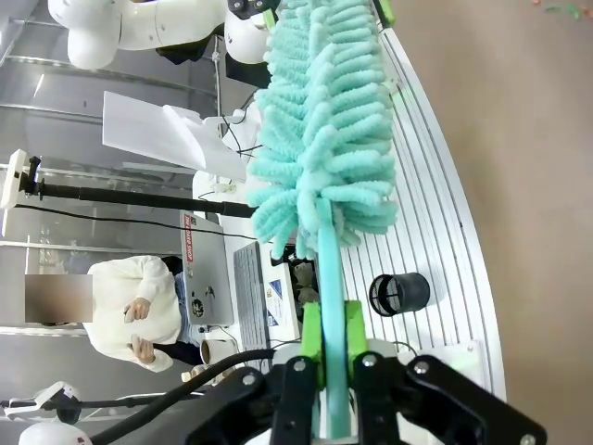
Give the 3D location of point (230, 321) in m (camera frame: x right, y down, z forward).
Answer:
(-0.158, 0.234, 0.861)

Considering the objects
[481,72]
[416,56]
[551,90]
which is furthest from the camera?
[416,56]

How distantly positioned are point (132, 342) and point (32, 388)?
159.2 centimetres

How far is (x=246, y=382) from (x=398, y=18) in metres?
0.676

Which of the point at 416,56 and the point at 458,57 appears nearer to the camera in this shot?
the point at 458,57

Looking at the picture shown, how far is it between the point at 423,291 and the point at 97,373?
2.488m

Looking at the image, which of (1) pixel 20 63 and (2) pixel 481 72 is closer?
(2) pixel 481 72

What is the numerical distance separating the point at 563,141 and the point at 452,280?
252 millimetres

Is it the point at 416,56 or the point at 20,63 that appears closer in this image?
the point at 416,56

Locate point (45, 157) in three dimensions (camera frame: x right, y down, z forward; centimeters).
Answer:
(-203.0, -62.5, 224.8)

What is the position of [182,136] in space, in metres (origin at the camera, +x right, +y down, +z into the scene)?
(-0.290, -0.256, 0.852)

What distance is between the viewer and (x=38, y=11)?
2270mm

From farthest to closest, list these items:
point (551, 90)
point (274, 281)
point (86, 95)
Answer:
1. point (86, 95)
2. point (274, 281)
3. point (551, 90)

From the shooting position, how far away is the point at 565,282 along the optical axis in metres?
0.305

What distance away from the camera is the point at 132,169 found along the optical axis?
2655 mm

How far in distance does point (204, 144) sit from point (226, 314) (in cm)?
44.9

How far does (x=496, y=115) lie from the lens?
1.287 feet

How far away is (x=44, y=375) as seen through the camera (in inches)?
72.74

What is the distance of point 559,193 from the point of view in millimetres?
318

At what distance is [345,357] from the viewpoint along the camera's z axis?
0.124 metres

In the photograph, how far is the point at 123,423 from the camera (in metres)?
0.384

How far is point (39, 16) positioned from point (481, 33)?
4012mm

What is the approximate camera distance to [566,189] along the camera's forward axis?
1.015 ft
